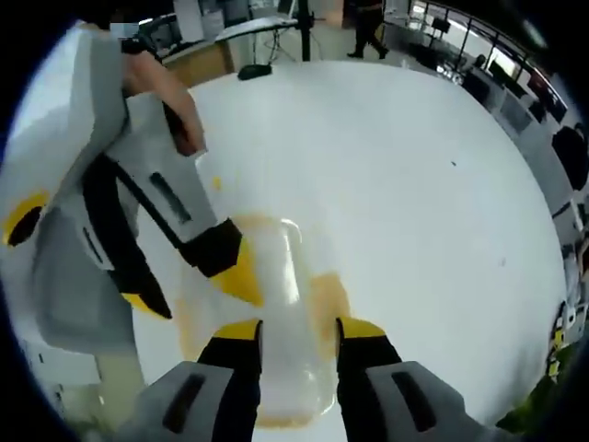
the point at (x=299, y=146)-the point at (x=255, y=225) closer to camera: The point at (x=255, y=225).
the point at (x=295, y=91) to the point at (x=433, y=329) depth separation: 19 centimetres.
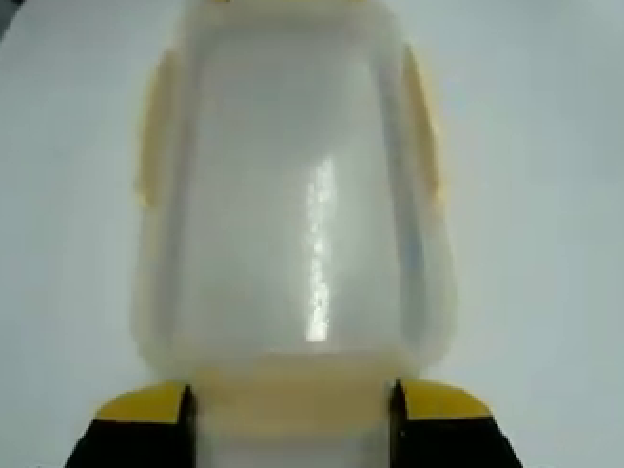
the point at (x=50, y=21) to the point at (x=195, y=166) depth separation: 6 centimetres.
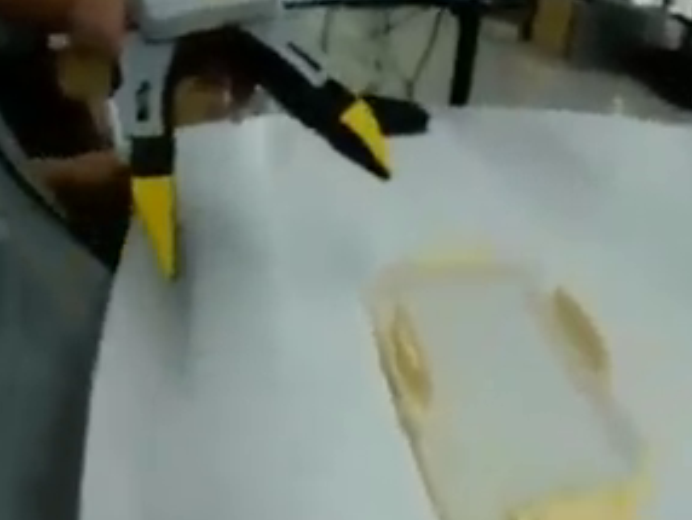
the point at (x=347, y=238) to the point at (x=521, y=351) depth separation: 10 centimetres.
